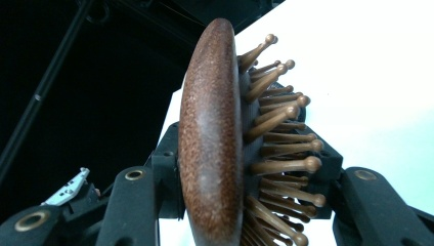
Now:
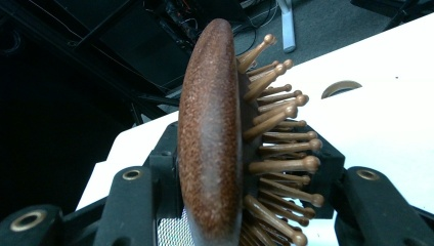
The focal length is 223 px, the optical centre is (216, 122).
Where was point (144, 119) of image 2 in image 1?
hidden
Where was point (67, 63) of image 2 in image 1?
[143, 23]
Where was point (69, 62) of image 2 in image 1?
[144, 22]
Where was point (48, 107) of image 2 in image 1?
[135, 63]
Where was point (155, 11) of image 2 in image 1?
out of view
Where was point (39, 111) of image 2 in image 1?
[130, 67]
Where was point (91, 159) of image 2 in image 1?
hidden
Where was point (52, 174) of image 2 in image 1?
[146, 117]
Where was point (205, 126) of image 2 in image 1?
moved
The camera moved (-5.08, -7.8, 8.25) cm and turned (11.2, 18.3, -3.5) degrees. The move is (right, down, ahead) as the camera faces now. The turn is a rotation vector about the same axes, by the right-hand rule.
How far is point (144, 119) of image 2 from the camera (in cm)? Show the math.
In image 1: hidden, so can't triangulate
Depth ~ 165.9 cm
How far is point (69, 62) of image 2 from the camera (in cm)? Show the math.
In image 1: (144, 22)
Lens distortion: small
With the camera's turn undone = (144, 22) rotated by (-11.2, -18.3, 3.5) degrees = (68, 53)
Disparity in y = 53 - 62 = -9 px, too small to triangulate
Depth ~ 124.0 cm
